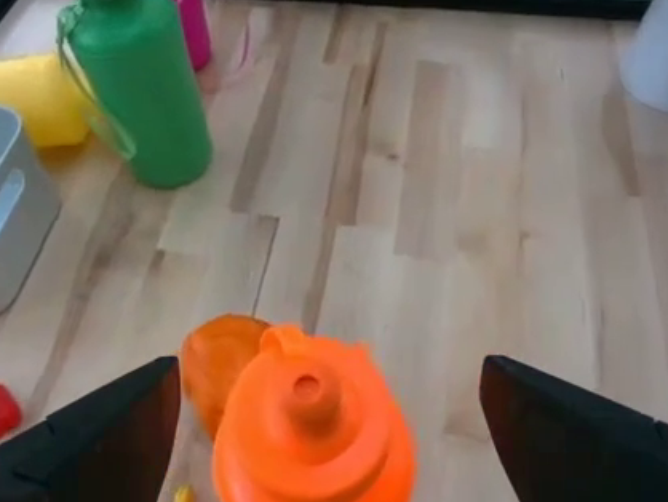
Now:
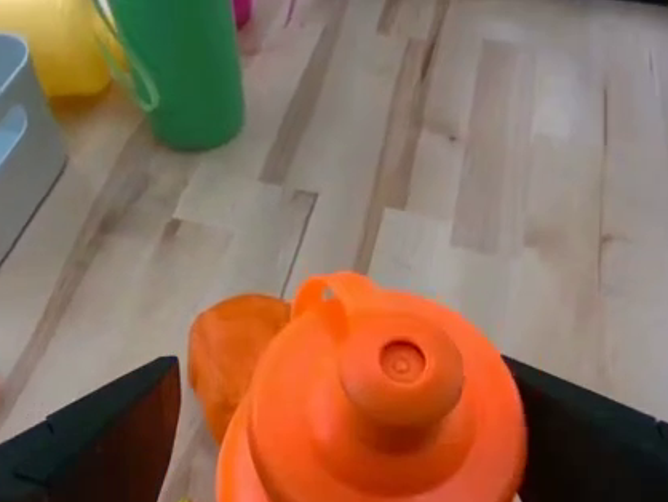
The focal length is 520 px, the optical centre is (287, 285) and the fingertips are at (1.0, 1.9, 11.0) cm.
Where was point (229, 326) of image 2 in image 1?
[213, 344]
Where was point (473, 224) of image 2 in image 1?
[413, 233]
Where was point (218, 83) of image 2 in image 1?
[184, 131]
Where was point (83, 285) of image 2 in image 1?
[87, 315]
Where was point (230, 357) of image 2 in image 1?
[216, 369]
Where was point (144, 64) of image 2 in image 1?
[120, 121]
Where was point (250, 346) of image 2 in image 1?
[231, 360]
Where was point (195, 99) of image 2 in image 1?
[167, 147]
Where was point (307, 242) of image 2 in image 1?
[273, 261]
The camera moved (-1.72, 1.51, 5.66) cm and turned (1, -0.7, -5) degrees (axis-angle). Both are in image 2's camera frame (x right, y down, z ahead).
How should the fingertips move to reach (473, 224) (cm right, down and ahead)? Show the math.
Same point in image 1: (413, 233)
Lens distortion: small
Corrected for the turn = (413, 233) rotated by (-1, 0.7, 5) degrees = (423, 253)
Shift in x = 423 - 473 = -50 px
Pixels from centre = 423 - 287 = 136 px
Depth = (focal length * move right - pixels from centre * move ahead) / shift = (520 * (-1.72) - 136 * 5.66) / (-50) = (-894.4 - 769.76) / (-50) = -1664.16 / (-50) = 33.3 cm
Right of the camera = (x - centre x) * depth / focal length = (473 - 287) * 33.3 / 520 = 11.9 cm
Down from the camera = (y - centre y) * depth / focal length = (224 - 285) * 33.3 / 520 = -3.9 cm
Offset = (right, down, depth) - fingertips = (11.9, -3.9, 33.3) - (1.0, 1.9, 11.0) = (10.9, -5.8, 22.3) cm
Between the fingers? no
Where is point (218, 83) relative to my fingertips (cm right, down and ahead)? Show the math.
Same point in image 1: (184, 131)
Lens distortion: small
Corrected for the turn = (184, 131) rotated by (-1, 0.7, 5) degrees = (204, 133)
Shift in y = 133 - 83 = 50 px
Pixels from centre = 133 - 285 = -152 px
Depth = (focal length * move down - pixels from centre * move ahead) / shift = (520 * 1.51 - (-152) * 5.66) / 50 = (785.2 - (-860.32)) / 50 = 1645.52 / 50 = 32.9 cm
Right of the camera = (x - centre x) * depth / focal length = (218 - 287) * 32.9 / 520 = -4.4 cm
Down from the camera = (y - centre y) * depth / focal length = (83 - 285) * 32.9 / 520 = -12.8 cm
Offset = (right, down, depth) - fingertips = (-4.4, -12.8, 32.9) - (1.0, 1.9, 11.0) = (-5.4, -14.7, 21.9) cm
Between the fingers? no
